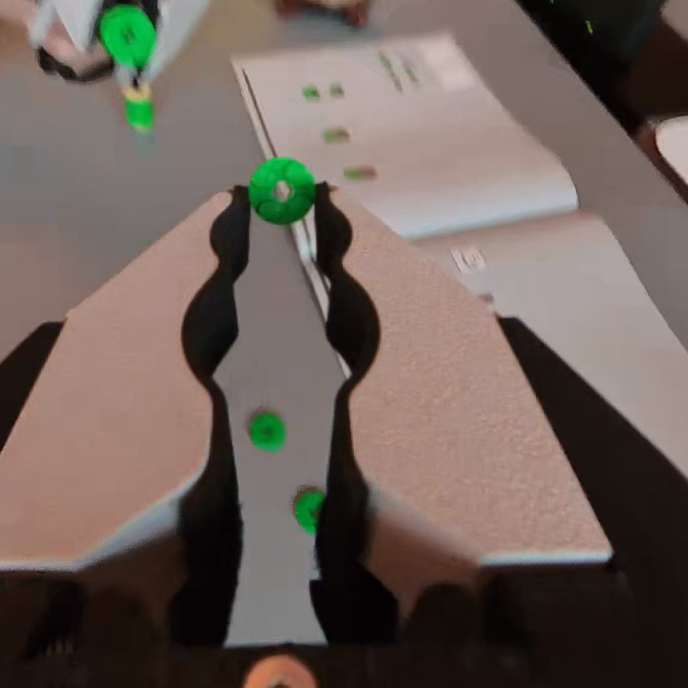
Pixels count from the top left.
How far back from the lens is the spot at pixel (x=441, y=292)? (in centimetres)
approx. 10.2 centimetres
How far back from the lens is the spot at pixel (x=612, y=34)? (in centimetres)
approx. 48.4 centimetres
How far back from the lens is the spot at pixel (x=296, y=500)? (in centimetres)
approx. 28.5 centimetres
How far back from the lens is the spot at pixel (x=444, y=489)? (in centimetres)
approx. 7.5 centimetres
